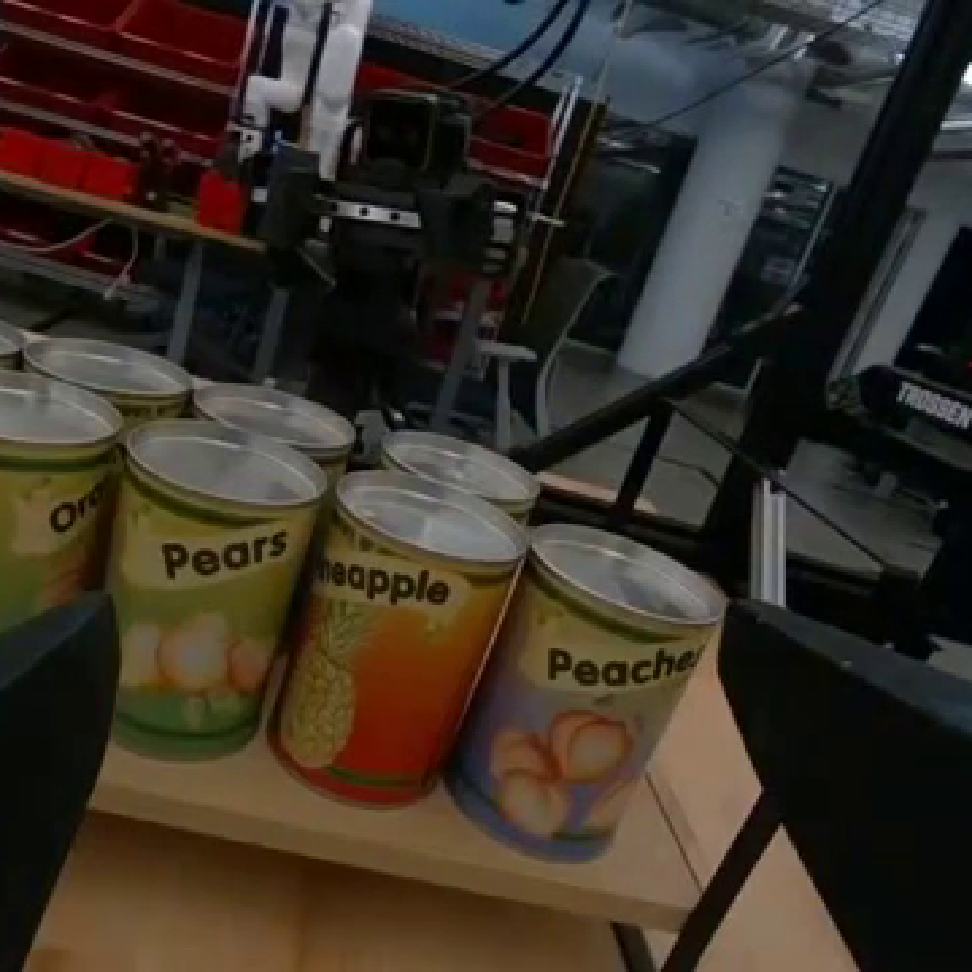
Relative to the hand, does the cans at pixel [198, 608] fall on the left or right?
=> Left
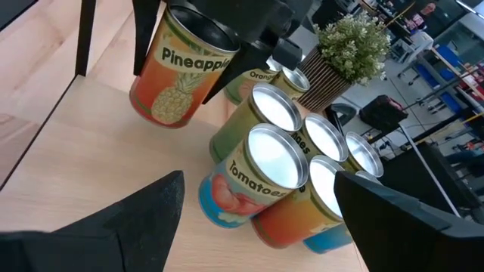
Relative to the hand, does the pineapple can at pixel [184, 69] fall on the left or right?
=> Left
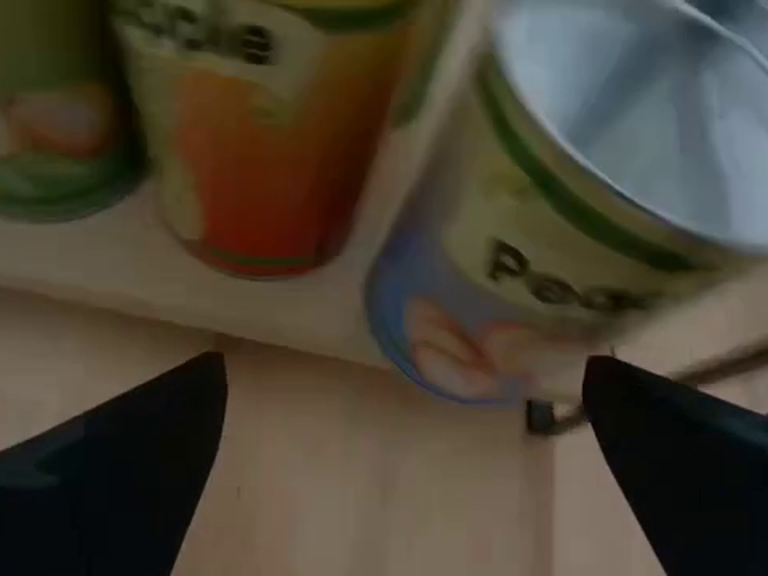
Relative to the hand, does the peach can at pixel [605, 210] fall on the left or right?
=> Right
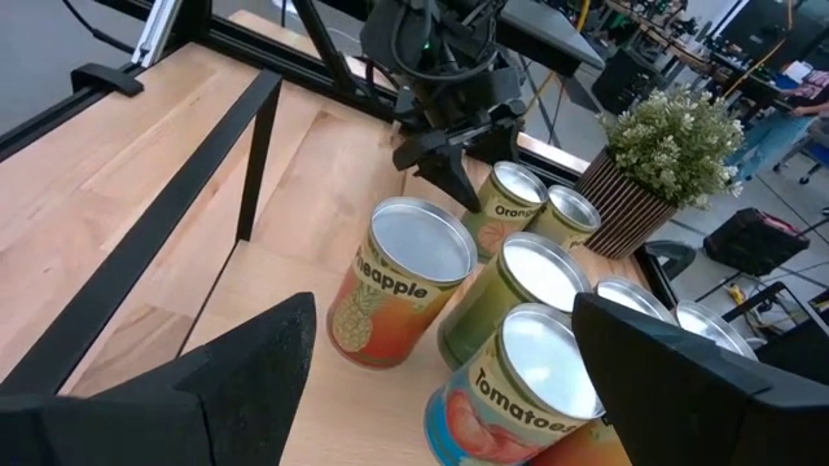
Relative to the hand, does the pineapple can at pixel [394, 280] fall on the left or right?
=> Left
